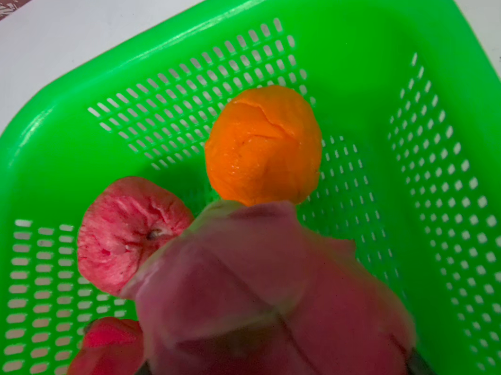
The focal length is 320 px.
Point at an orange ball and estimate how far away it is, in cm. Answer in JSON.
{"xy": [263, 148], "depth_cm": 16.5}
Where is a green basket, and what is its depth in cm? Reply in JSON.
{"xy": [440, 187], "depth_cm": 15.3}
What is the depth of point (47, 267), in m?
0.185
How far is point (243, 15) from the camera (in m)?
0.164
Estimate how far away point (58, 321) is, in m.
0.182
